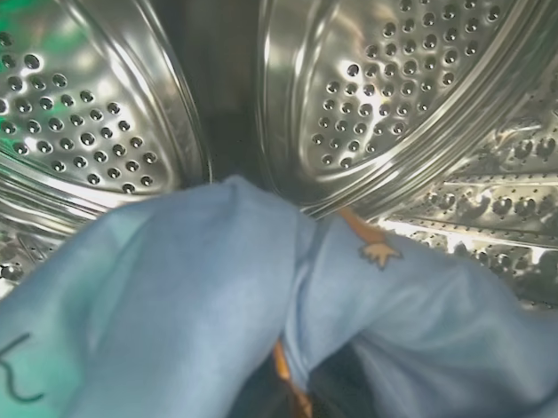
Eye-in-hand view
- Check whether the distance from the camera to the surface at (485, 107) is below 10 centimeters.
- No
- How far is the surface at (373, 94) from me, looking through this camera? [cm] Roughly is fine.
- Close to 32 centimeters.
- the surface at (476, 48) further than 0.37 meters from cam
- No
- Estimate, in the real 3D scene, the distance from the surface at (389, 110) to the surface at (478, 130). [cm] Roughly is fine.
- It's about 7 centimeters.
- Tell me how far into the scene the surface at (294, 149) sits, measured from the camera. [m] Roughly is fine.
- The depth is 0.34 meters.
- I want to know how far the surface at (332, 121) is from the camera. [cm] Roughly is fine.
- I'd estimate 33 centimeters.
